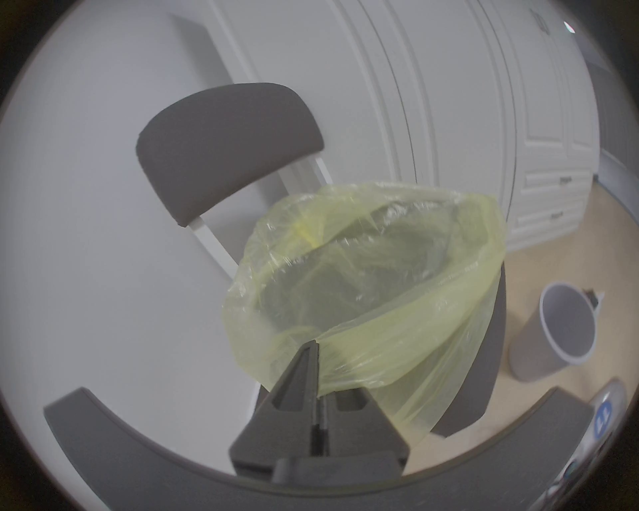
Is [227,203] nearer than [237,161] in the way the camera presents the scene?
No

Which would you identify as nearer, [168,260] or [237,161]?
[237,161]

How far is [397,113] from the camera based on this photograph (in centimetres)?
34.4

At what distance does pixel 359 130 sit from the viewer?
1.275 feet

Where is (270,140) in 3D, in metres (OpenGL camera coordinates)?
(-0.094, 0.224, -0.290)

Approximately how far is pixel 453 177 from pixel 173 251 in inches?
32.04

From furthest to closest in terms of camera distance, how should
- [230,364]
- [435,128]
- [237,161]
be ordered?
[230,364] → [435,128] → [237,161]

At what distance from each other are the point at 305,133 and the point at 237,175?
0.674 ft

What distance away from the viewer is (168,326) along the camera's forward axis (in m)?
0.299

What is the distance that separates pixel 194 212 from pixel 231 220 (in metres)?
0.330

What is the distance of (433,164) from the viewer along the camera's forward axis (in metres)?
0.410

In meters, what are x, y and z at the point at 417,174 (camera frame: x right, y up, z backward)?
(0.293, 0.242, -0.440)

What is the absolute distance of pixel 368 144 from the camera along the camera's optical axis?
41.0cm

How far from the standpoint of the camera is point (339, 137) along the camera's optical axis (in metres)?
0.407

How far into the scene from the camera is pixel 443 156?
0.388m

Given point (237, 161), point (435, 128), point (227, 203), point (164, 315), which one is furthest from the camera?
point (227, 203)

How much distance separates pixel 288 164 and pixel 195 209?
20.7cm

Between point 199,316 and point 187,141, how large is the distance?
39.5 cm

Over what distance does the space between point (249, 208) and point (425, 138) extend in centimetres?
61.0

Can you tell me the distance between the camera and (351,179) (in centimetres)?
48.1

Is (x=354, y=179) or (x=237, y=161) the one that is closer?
(x=237, y=161)

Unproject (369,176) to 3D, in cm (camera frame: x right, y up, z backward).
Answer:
(15.0, 23.4, -46.8)

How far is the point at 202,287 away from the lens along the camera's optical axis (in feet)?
1.325
